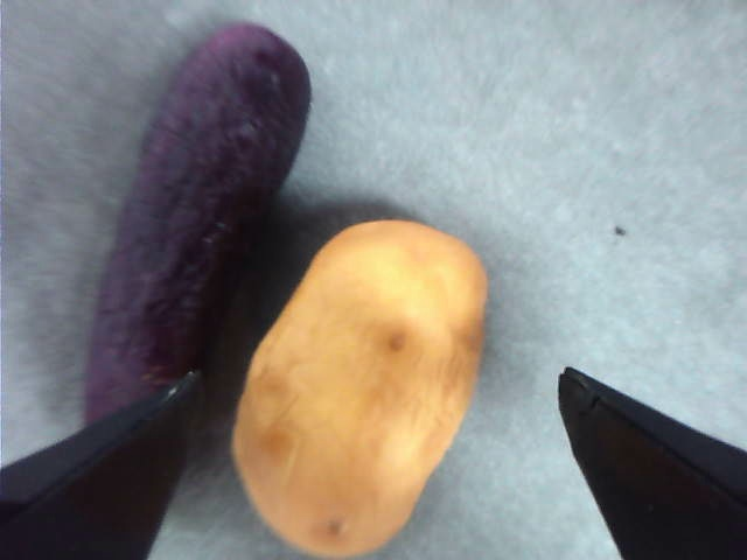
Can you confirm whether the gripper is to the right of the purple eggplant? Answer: yes
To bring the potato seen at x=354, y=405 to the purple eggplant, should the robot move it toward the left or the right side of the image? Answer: left
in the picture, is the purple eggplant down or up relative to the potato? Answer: up
